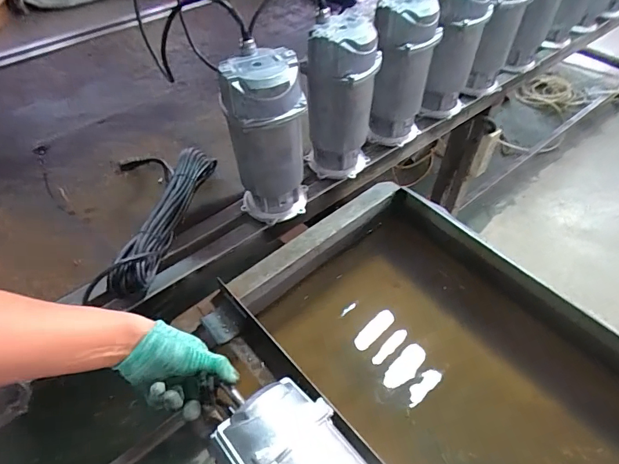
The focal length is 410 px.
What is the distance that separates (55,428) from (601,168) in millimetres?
2544

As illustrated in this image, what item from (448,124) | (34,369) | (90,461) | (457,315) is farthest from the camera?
(90,461)

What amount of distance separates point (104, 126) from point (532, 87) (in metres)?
2.458

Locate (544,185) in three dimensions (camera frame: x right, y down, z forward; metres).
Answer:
(1.142, -0.224, 2.014)

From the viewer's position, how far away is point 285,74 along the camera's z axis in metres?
0.617

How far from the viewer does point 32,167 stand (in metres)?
0.991

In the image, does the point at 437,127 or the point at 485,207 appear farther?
the point at 485,207

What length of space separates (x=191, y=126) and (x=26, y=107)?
0.470 metres

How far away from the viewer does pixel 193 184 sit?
0.853 m

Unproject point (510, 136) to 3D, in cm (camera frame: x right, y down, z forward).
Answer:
(121.3, -57.5, 249.7)

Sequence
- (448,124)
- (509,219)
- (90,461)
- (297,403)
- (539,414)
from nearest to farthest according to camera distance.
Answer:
(297,403) → (539,414) → (448,124) → (90,461) → (509,219)

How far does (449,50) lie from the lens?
2.911 feet

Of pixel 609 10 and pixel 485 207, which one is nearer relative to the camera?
pixel 609 10

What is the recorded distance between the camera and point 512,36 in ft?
3.293

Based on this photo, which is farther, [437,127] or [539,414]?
[437,127]

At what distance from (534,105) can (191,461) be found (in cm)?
261.2

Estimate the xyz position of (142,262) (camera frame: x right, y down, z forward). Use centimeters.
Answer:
(-27.5, 5.0, 68.1)

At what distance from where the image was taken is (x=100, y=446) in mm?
1337

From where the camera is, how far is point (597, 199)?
1.938 meters

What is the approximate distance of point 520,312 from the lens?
78.3 cm

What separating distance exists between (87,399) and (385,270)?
1139 millimetres

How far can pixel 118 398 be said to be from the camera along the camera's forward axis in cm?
139.6

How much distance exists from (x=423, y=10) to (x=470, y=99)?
388 mm
